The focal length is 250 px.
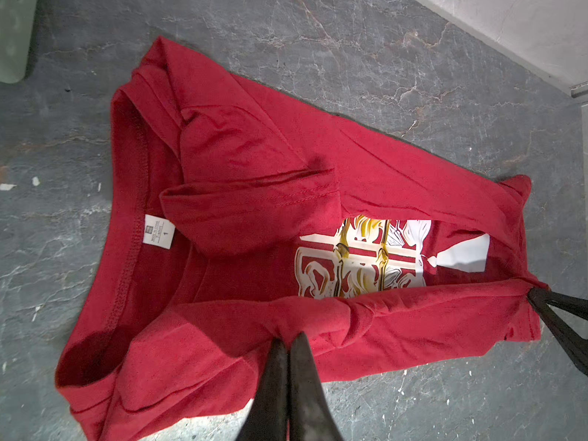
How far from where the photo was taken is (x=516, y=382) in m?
0.382

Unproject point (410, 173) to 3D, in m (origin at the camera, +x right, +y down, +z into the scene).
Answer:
(0.131, -0.050, 0.280)

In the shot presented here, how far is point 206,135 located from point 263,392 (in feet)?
0.550

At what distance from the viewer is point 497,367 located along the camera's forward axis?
36.3cm

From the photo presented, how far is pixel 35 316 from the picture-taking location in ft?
0.510

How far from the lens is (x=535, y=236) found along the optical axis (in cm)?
42.0

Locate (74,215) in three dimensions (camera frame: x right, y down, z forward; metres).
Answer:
(-0.146, -0.003, 0.164)

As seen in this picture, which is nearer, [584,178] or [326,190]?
[326,190]

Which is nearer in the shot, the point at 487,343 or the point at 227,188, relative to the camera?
the point at 227,188

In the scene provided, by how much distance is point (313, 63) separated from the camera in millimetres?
245

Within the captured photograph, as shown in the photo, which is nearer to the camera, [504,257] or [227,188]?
[227,188]

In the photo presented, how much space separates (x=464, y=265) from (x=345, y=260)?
182 mm

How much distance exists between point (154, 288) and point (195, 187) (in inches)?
2.96

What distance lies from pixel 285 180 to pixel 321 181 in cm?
3.2

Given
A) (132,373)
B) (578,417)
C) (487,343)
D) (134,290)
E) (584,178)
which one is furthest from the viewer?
(584,178)

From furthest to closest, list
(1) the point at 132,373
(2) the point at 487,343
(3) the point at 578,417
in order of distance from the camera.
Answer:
(3) the point at 578,417
(2) the point at 487,343
(1) the point at 132,373

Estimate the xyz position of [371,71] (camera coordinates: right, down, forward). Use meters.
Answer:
(0.087, -0.158, 0.277)

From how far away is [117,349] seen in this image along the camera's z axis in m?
0.170

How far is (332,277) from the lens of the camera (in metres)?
0.244

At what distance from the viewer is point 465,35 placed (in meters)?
0.355

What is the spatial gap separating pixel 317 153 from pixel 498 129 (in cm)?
33.8

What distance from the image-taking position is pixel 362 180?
253mm

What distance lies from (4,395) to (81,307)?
56 mm
